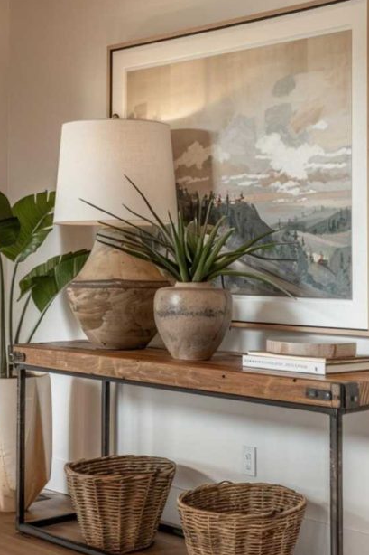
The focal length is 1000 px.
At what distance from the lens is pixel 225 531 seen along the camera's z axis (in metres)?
3.11

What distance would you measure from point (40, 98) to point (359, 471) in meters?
2.39

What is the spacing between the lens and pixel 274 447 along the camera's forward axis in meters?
3.67

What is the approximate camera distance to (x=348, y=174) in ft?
11.1

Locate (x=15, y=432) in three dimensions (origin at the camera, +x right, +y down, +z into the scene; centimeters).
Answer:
(-72, 66, 427)

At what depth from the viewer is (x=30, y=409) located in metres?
4.22

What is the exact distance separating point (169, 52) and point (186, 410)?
4.73 feet

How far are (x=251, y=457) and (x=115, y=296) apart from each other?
782 mm

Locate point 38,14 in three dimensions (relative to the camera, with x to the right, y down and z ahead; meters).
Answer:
(-0.70, -1.26, 4.75)

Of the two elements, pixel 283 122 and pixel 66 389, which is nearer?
pixel 283 122

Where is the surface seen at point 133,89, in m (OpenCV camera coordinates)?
(-0.21, -0.80, 4.22)

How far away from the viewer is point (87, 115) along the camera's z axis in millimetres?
4515

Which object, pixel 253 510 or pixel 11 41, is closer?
pixel 253 510

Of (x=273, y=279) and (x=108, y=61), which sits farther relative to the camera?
(x=108, y=61)

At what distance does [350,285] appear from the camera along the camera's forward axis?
11.1ft

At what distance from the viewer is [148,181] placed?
149 inches

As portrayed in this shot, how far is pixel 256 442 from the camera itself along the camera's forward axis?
12.2 feet

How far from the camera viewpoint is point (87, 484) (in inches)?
143

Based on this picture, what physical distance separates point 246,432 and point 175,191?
3.17ft

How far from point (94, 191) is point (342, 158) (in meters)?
0.96

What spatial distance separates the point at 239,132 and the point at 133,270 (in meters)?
0.66
